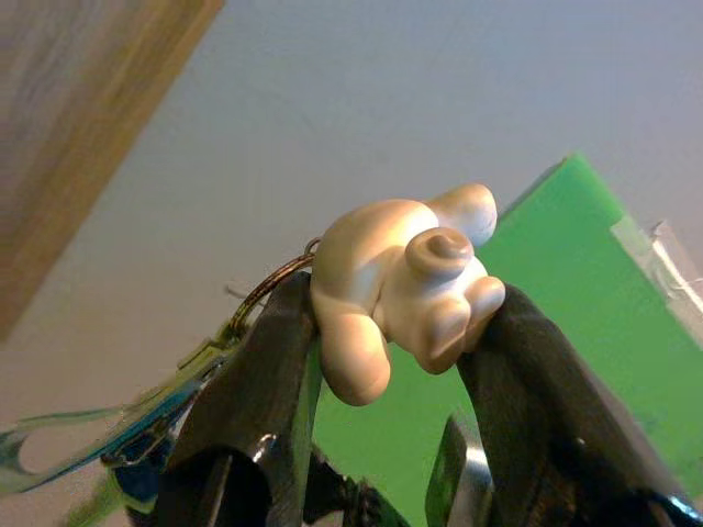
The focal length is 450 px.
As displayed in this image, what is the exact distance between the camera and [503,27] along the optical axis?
1.161ft

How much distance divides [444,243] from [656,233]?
445mm

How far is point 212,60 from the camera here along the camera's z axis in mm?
341

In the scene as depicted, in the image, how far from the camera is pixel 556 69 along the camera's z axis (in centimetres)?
37.0

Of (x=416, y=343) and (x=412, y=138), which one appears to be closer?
(x=416, y=343)

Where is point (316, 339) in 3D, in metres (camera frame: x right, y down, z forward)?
(-0.007, 0.014, 0.085)

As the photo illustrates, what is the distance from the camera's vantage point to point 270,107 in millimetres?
360

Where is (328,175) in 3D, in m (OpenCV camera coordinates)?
(-0.020, -0.081, 0.390)

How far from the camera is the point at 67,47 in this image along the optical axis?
0.434 meters

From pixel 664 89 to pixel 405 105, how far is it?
0.227 meters

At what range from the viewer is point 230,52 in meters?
0.339

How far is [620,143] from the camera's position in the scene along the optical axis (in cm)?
39.6

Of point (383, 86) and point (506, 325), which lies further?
point (383, 86)

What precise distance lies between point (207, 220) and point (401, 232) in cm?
34.3

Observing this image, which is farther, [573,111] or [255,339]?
[573,111]

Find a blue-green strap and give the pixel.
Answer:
(121, 434)

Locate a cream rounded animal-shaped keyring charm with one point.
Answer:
(402, 279)

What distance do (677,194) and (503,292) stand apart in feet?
1.446

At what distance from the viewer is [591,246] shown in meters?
0.429
